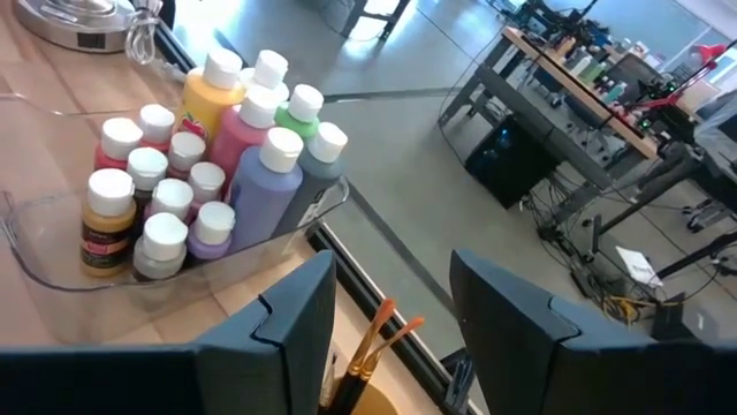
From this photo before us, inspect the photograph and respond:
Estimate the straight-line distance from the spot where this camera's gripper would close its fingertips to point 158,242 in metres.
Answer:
0.20

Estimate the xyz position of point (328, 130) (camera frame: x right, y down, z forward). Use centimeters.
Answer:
(-3.2, -6.1, 31.6)

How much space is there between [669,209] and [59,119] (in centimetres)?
552.4

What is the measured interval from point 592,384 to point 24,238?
39.7 cm

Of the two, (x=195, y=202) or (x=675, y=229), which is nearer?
(x=195, y=202)

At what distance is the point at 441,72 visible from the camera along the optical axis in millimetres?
3795

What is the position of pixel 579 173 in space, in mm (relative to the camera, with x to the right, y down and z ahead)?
(1450, -207, 2545)

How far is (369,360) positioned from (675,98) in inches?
119.63

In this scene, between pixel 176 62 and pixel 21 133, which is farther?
pixel 176 62

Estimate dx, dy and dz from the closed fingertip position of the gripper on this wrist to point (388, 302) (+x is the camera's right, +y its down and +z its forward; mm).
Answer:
(3, 42, 123)

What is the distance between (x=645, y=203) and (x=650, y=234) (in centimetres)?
104.4

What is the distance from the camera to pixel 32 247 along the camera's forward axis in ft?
0.98

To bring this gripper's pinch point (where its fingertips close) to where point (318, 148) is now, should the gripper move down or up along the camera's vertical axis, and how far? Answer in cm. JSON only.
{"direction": "up", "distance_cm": 6.5}

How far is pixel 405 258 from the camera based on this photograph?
6.034 feet

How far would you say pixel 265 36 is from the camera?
99.64 inches

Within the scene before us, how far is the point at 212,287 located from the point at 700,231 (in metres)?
5.49

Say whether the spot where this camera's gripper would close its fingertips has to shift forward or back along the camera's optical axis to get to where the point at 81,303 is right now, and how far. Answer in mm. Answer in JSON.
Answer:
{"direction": "forward", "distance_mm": 120}

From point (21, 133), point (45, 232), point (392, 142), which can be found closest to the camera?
point (45, 232)

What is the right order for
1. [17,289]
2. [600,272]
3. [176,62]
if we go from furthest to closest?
[600,272]
[176,62]
[17,289]

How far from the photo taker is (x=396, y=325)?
16.33 inches

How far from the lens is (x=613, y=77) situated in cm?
257.7

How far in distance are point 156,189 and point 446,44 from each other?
186.89 inches

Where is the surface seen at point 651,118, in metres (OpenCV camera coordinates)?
(1.872, -0.563, 2.447)

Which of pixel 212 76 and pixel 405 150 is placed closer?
pixel 212 76

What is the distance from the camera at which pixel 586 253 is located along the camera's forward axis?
2750 millimetres

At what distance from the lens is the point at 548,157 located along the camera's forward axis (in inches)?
93.83

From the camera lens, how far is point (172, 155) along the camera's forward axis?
0.31 metres
